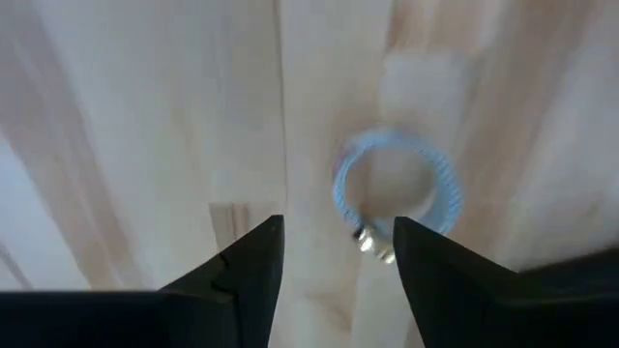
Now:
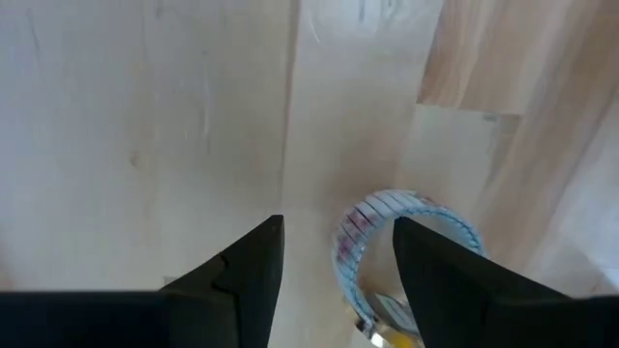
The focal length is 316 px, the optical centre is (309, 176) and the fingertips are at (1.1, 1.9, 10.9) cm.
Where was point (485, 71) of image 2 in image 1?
[446, 17]
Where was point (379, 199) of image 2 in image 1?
[363, 135]
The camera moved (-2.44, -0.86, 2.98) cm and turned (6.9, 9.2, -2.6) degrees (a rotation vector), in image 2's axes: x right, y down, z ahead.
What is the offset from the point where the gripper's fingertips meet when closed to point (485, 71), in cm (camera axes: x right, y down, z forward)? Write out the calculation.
Match in image 1: (446, 17)
Lens distortion: small
Without the rotation = (446, 17) rotated by (-6.9, -9.2, 2.6) degrees = (390, 74)
Disparity in x = 390 - 485 = -95 px
Pixels from centre = 390 - 309 = 81 px
Depth = (focal length · move right - pixels from centre · move ahead) / disparity = (316 · (-2.44) - 81 · 2.98) / (-95) = (-771.04 - 241.38) / (-95) = -1012.42 / (-95) = 10.7 cm
Right of the camera = (x - centre x) · depth / focal length = (485 - 309) · 10.7 / 316 = 6.0 cm
Down from the camera = (y - centre y) · depth / focal length = (71 - 176) · 10.7 / 316 = -3.6 cm
Offset = (right, down, depth) - fingertips = (6.0, -3.6, 10.7) - (1.1, 1.9, 10.9) = (4.9, -5.5, -0.2) cm
Is that point where the fingertips would close? no
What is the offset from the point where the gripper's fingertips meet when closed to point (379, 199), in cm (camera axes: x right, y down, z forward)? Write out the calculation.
Match in image 1: (363, 135)
Lens distortion: small
Without the rotation = (363, 135) rotated by (-6.9, -9.2, 2.6) degrees = (312, 175)
Disparity in x = 312 - 379 = -67 px
Pixels from centre = 312 - 309 = 3 px
Depth = (focal length · move right - pixels from centre · move ahead) / disparity = (316 · (-2.44) - 3 · 2.98) / (-67) = (-771.04 - 8.94) / (-67) = -779.98 / (-67) = 11.6 cm
Right of the camera = (x - centre x) · depth / focal length = (379 - 309) · 11.6 / 316 = 2.6 cm
Down from the camera = (y - centre y) · depth / focal length = (199 - 176) · 11.6 / 316 = 0.8 cm
Offset = (right, down, depth) - fingertips = (2.6, 0.8, 11.6) - (1.1, 1.9, 10.9) = (1.5, -1.1, 0.7) cm
Is that point where the fingertips would close? maybe
